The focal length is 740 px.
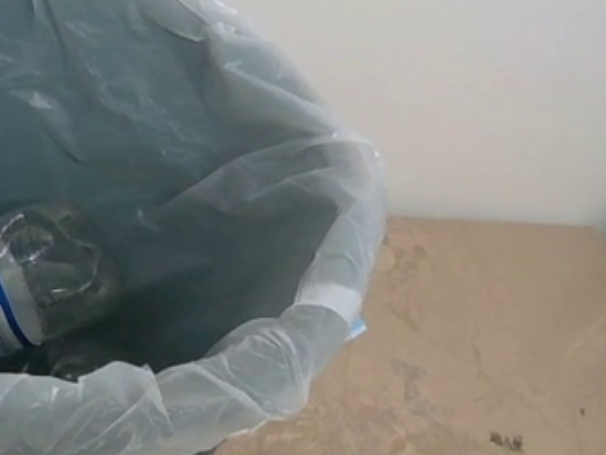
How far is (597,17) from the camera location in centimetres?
68.4

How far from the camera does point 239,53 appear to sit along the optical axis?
0.287 meters

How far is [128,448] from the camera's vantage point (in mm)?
145

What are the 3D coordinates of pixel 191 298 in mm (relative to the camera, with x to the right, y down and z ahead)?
(-52, 33, 337)

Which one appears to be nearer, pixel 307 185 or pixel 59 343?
pixel 307 185

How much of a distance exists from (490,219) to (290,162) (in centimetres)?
59.3

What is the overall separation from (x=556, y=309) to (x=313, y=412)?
32.8cm

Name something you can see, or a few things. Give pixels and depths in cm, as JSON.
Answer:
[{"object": "bin", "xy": [44, 422], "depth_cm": 13.8}]

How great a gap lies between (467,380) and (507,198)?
276 millimetres

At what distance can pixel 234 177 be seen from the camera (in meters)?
0.299

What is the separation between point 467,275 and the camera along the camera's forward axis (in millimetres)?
724

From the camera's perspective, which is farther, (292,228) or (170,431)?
(292,228)

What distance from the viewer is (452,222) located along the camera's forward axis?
0.788 m

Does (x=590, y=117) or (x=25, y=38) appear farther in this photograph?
(x=590, y=117)

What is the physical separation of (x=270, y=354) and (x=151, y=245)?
0.181 meters

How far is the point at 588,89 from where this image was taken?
742 mm

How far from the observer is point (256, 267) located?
11.57 inches

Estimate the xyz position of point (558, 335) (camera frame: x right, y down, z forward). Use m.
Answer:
(0.241, 0.103, 0.700)
